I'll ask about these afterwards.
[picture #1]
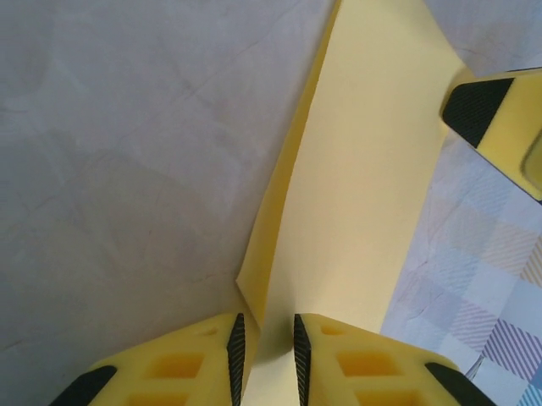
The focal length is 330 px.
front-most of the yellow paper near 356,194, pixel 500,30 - the yellow paper near 356,194
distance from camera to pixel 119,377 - 2.3 inches
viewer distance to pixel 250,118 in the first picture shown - 2.9 inches
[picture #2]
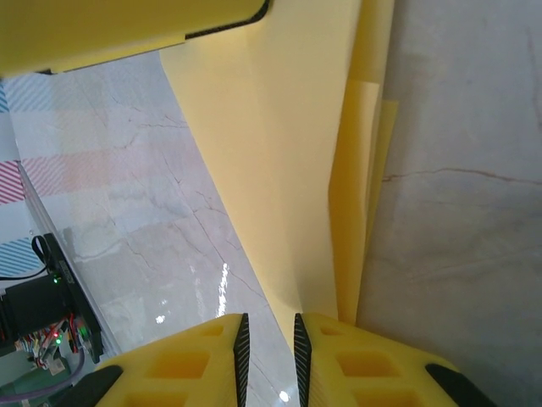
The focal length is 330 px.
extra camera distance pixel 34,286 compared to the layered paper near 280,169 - 12.0 inches
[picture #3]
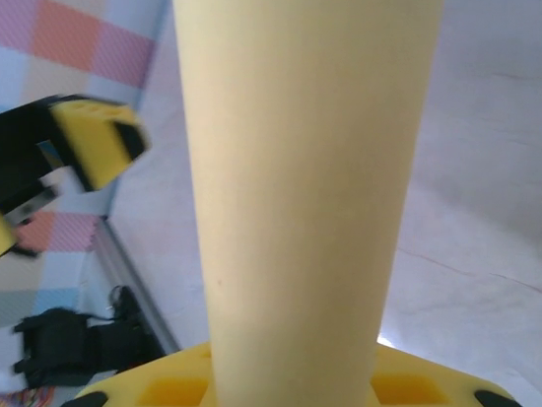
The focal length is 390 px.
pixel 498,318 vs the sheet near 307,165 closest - the sheet near 307,165
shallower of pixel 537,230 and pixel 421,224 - pixel 537,230
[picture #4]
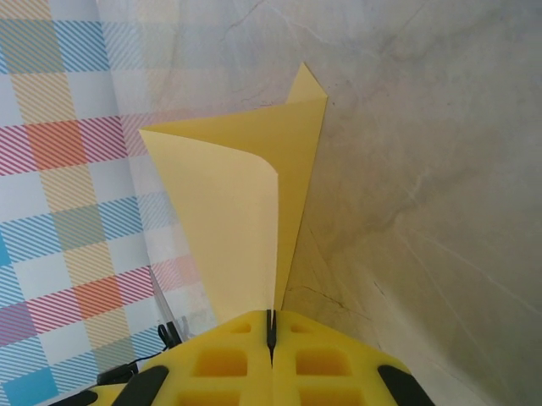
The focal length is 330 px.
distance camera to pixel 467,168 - 2.7 inches
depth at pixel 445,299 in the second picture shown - 2.6 inches
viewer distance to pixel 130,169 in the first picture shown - 2.4 inches
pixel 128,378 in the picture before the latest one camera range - 2.7 inches
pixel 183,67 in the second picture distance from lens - 4.5 inches
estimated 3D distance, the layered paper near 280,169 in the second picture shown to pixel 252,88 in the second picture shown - 0.9 inches
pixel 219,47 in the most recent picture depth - 6.4 inches
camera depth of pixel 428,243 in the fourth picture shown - 3.2 inches
